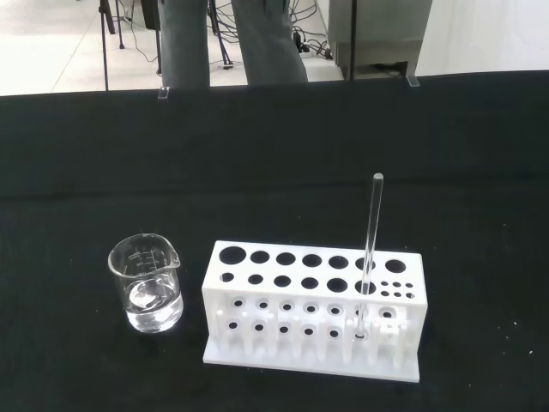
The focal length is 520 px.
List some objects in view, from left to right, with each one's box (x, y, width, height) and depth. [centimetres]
glass beaker: [108, 233, 76, 100]; 61.4 cm
white test tube rack: [202, 241, 225, 141]; 55.0 cm
glass stirring rod: [356, 173, 27, 166]; 41.3 cm

